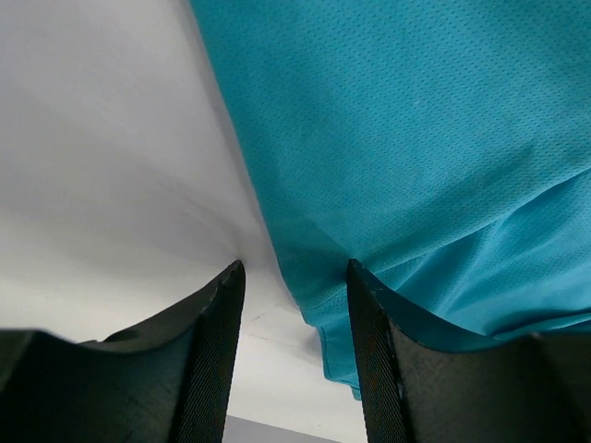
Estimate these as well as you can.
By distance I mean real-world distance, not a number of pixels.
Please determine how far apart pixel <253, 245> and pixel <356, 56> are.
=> 79 millimeters
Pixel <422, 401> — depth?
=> 61 millimeters
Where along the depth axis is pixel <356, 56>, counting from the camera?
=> 89 millimeters
